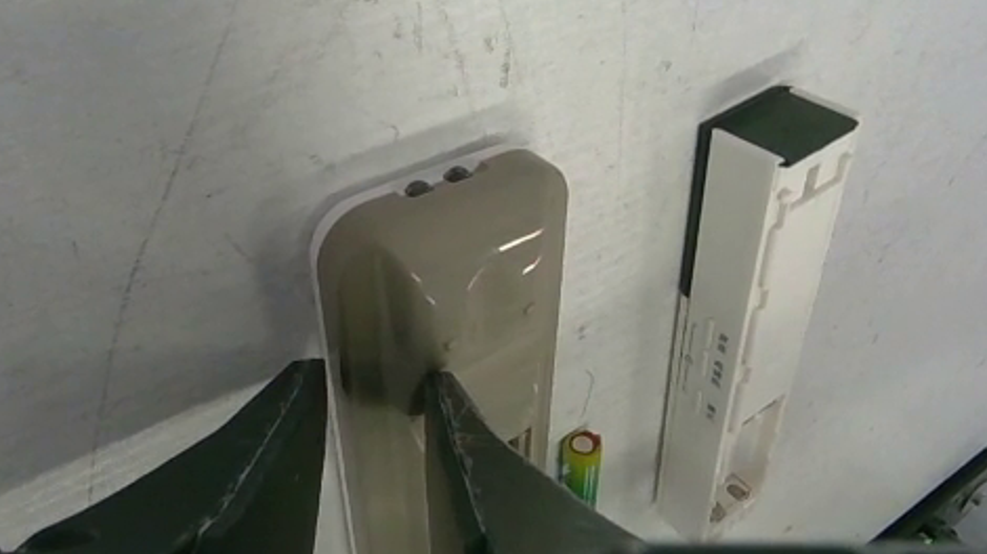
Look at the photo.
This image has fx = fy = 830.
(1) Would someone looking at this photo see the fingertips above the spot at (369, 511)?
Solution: yes
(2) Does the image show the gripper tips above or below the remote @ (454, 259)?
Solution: below
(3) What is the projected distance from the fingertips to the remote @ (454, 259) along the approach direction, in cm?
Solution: 1.1
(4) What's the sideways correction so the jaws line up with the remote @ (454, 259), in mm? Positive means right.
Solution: +14
